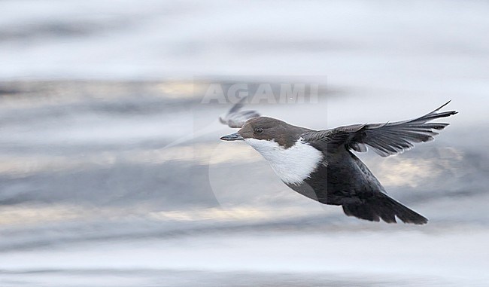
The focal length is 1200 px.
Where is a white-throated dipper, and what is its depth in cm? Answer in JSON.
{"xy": [335, 158], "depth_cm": 92.4}
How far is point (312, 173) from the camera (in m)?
0.918
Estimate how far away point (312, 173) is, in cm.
91.8
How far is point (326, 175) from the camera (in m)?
0.925
